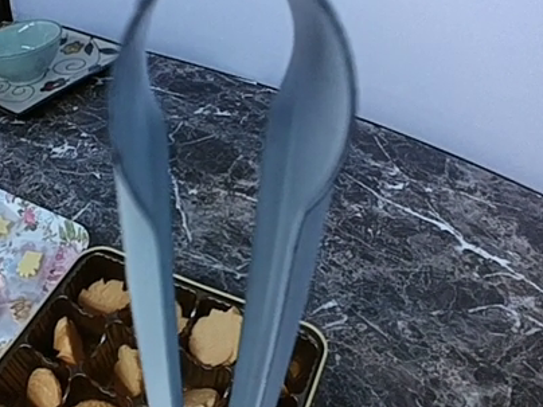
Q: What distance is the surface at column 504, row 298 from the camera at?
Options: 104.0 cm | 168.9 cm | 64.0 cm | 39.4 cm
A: 39.4 cm
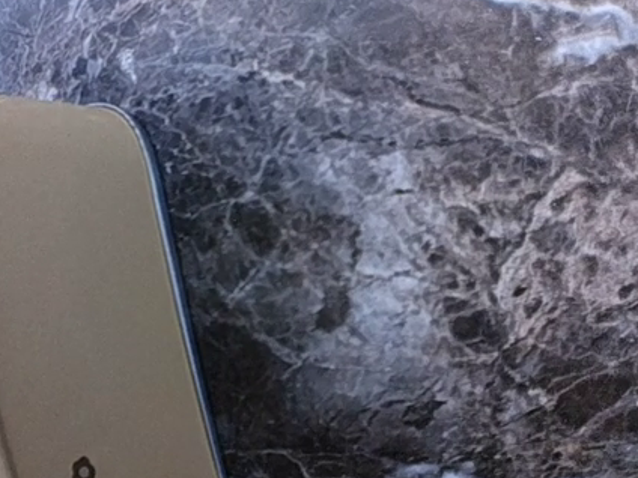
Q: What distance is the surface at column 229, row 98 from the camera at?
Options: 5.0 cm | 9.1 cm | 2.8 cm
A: 9.1 cm
